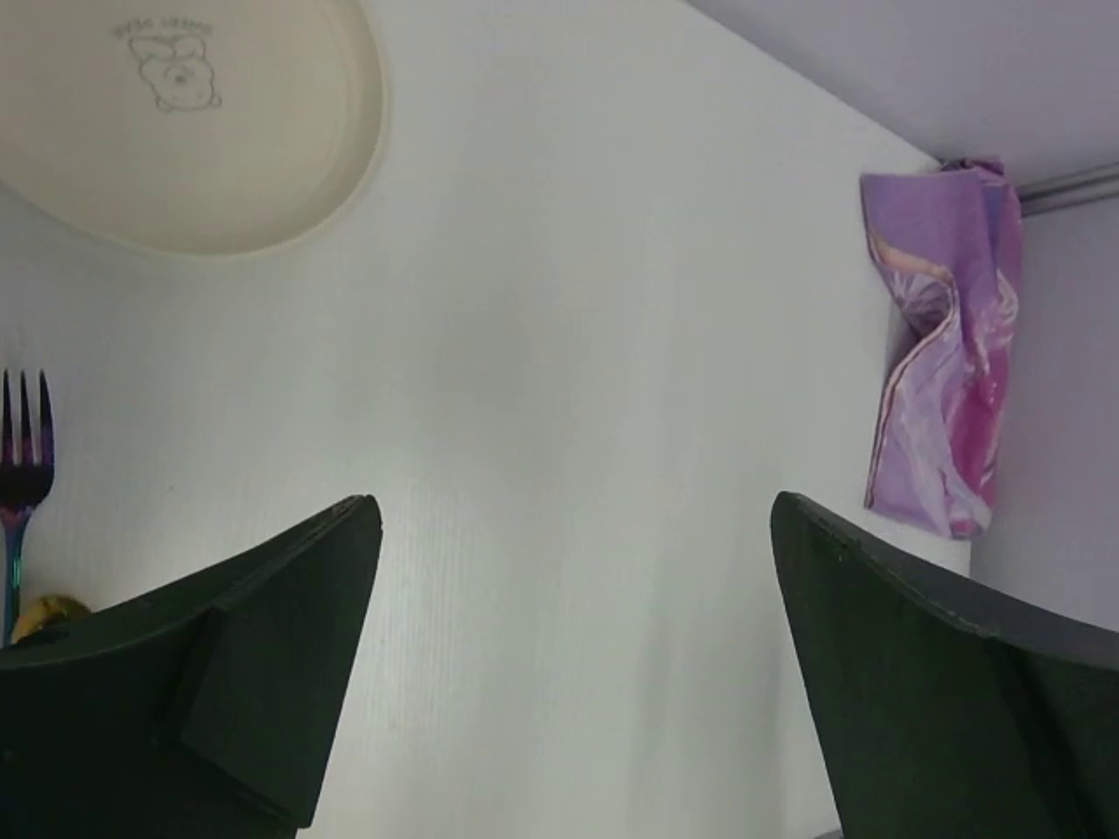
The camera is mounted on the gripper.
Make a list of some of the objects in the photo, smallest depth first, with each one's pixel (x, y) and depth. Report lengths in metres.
- metal fork: [27, 479], 0.302 m
- white plate: [182, 126], 0.337 m
- purple cloth: [946, 245], 0.705 m

